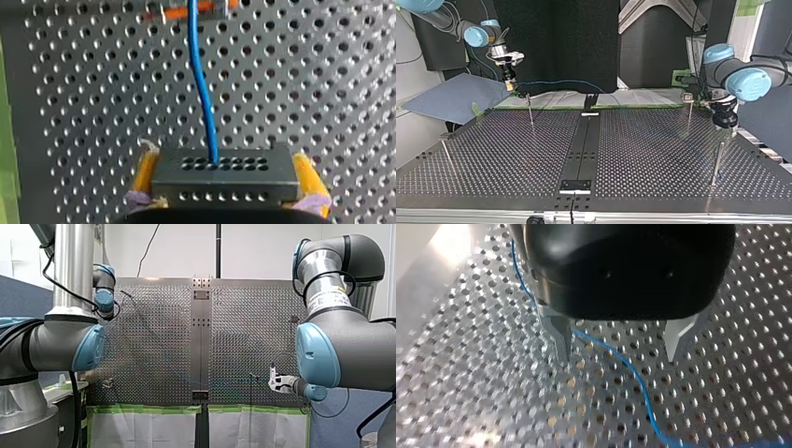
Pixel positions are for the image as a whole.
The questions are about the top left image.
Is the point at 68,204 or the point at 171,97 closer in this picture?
the point at 171,97

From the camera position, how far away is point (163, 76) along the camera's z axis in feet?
1.150

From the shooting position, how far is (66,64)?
0.361m

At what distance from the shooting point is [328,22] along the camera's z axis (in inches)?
12.49

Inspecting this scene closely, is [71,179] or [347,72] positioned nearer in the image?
[347,72]

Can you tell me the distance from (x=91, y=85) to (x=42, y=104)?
52 mm

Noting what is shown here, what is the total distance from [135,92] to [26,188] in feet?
0.497

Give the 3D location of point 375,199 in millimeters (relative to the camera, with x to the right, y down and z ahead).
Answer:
(157, 78, 351)

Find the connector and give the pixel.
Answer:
(225,187)

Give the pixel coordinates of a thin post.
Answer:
[194,10]

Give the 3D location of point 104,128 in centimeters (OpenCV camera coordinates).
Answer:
(-8.5, 1.5, 37.3)

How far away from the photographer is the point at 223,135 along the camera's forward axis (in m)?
0.357

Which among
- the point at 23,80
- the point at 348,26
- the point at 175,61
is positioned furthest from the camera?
the point at 23,80

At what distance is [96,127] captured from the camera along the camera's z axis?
0.374 meters

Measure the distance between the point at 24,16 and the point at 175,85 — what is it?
14.2 cm

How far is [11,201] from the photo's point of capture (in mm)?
411

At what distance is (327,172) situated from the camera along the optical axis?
0.354 meters

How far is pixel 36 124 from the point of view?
0.382 meters

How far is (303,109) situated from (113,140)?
173 mm
